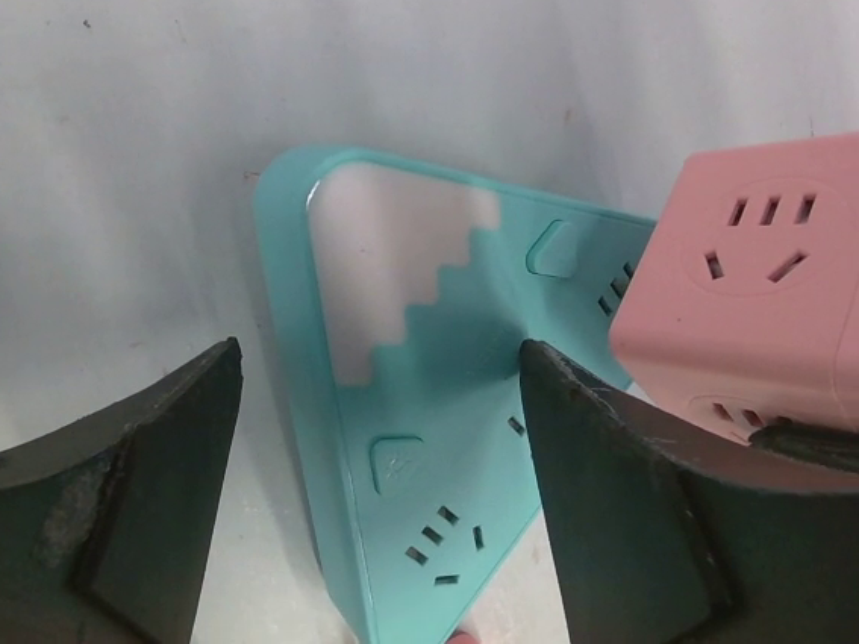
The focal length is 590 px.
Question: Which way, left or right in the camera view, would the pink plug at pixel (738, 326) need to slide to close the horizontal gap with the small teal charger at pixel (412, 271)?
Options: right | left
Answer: left

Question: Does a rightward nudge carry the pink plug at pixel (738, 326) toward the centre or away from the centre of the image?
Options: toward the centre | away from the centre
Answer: away from the centre

